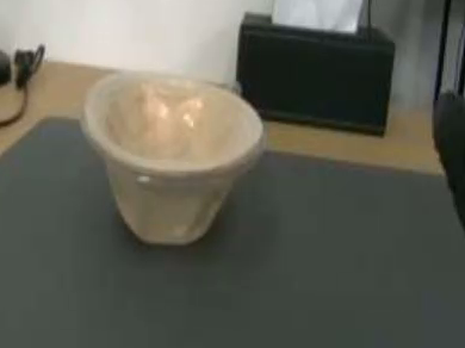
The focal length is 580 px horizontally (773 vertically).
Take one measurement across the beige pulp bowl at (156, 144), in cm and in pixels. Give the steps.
True size ≈ 14.1 cm
Edges: (87, 96), (227, 194)
Apparent size = √((227 - 87)² + (194 - 96)²) = 171 px
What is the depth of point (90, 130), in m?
0.45
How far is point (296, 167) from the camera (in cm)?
62.8
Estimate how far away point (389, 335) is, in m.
0.38
